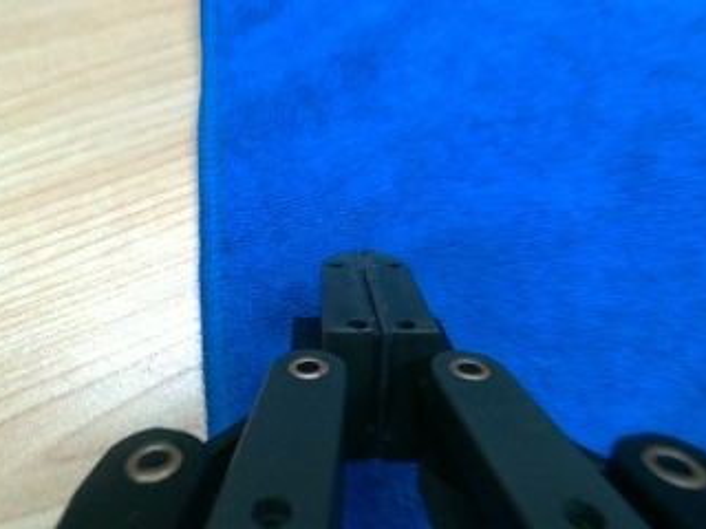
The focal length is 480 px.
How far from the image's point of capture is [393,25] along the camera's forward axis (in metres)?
0.17

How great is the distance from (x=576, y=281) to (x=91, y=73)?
0.17 meters

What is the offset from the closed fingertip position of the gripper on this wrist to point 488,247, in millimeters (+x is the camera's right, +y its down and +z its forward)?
(36, -12, 19)

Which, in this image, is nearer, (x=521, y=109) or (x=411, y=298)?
(x=411, y=298)

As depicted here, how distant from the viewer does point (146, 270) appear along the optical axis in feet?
0.44

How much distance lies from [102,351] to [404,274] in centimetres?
8.3

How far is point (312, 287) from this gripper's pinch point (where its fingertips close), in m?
0.01

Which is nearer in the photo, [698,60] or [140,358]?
[140,358]

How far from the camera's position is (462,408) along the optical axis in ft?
0.21

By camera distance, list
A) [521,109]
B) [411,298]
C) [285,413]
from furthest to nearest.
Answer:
[521,109] → [411,298] → [285,413]

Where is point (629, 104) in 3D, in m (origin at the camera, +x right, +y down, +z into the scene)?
(0.095, -0.055, 0.173)

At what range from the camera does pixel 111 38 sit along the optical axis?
6.96 inches

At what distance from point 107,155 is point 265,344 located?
9.4 centimetres

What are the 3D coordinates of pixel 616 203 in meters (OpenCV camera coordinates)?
(0.078, -0.018, 0.149)

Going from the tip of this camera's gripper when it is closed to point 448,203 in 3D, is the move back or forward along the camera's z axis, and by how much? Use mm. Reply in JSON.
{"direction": "forward", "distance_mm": 26}

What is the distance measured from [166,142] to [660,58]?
0.589 feet

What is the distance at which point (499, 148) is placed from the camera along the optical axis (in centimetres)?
15.6

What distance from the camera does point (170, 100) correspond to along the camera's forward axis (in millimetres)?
164

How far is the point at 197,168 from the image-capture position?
14.7 cm

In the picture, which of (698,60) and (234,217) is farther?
(698,60)

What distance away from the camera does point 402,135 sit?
15.3 centimetres

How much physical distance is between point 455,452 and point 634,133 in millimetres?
149

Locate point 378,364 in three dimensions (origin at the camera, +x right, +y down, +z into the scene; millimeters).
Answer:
(4, 17, 80)

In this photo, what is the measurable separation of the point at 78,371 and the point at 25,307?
1.02 inches

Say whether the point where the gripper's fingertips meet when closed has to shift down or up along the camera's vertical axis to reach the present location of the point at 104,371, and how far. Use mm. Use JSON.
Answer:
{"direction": "down", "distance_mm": 20}

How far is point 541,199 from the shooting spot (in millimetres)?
146

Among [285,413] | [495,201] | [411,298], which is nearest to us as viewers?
[285,413]
